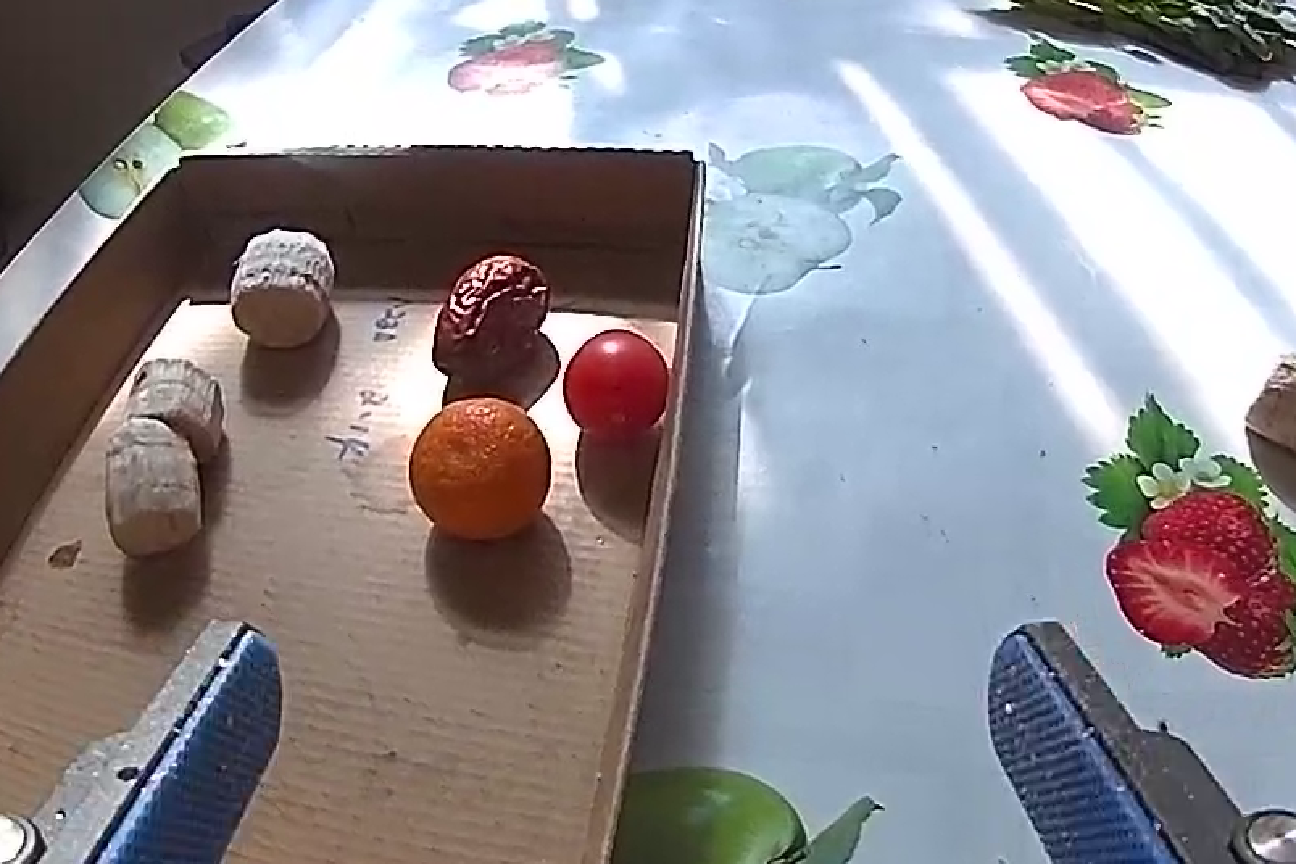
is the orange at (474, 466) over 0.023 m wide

Yes.

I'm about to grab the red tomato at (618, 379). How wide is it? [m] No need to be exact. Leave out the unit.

0.03

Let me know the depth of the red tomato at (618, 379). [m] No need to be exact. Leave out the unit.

0.27

